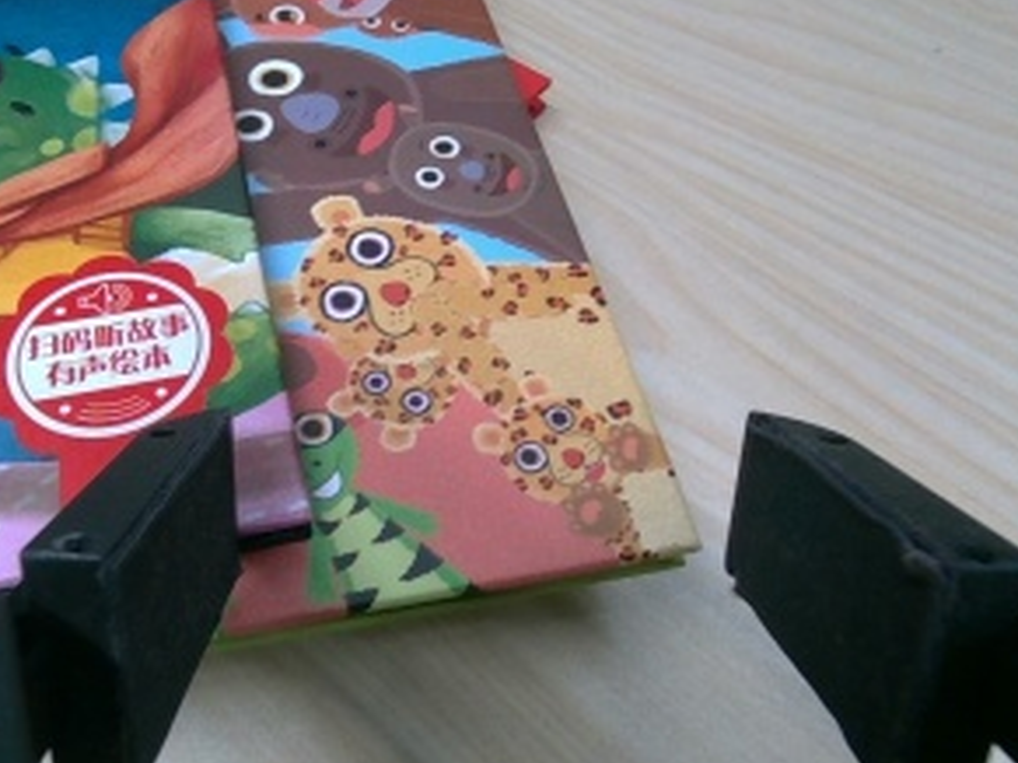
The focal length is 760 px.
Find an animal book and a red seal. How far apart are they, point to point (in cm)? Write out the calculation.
Animal book: at (400, 278), depth ≈ 13.8 cm
Red seal: at (106, 355), depth ≈ 10.7 cm
Offset across the image ≈ 4.4 cm
Depth offset = 13.8 − 10.7 = 3.1 cm
Distance = √(offset across the image² + depth offset²) = √(4.4² + 3.1²) = 5.4 cm
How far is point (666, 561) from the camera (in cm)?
11.7
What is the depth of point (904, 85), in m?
0.219
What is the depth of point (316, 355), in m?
0.129
